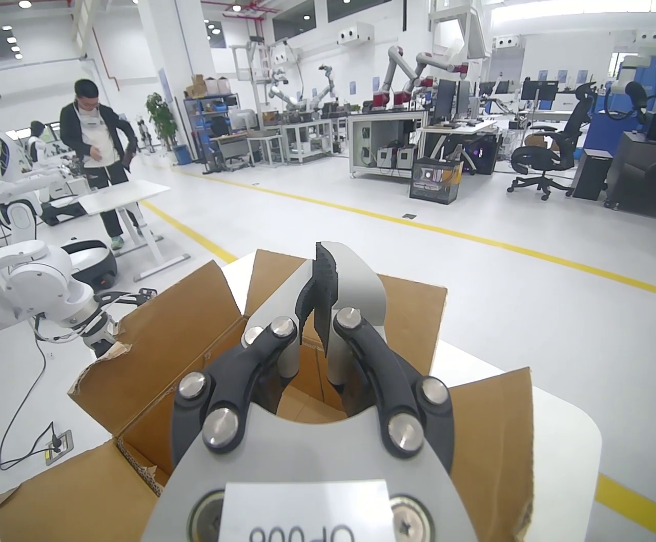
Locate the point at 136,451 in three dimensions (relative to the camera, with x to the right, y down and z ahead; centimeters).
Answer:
(-22.7, 23.6, 27.8)

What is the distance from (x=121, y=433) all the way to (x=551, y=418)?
2.068ft

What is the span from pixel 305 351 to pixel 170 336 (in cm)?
19.0

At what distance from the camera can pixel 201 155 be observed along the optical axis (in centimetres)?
500.8

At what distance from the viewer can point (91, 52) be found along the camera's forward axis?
4784 millimetres

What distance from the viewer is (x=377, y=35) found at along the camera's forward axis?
5.045 metres

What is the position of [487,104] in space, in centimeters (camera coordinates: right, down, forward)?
(301.2, -280.1, 418.8)

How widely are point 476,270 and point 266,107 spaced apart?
527.5cm

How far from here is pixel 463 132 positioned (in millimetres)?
2424

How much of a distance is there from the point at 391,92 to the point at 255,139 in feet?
8.727

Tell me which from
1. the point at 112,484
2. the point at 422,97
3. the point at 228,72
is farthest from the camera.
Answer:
the point at 228,72

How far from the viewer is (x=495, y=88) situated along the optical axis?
4.314 m

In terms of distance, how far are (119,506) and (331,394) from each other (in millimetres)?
290

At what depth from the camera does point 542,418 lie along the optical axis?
0.367 meters

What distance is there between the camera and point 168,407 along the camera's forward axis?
322 mm

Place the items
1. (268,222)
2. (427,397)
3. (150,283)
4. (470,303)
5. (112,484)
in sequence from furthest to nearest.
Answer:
(268,222)
(150,283)
(470,303)
(112,484)
(427,397)

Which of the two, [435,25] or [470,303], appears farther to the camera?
[435,25]

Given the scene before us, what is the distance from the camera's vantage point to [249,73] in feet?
16.131

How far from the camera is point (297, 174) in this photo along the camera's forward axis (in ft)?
13.705

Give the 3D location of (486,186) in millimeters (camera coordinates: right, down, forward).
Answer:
(2123, -946, 3057)

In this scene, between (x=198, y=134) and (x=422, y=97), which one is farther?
(x=198, y=134)

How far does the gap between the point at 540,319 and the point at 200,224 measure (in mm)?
3078

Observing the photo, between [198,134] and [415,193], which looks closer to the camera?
[415,193]
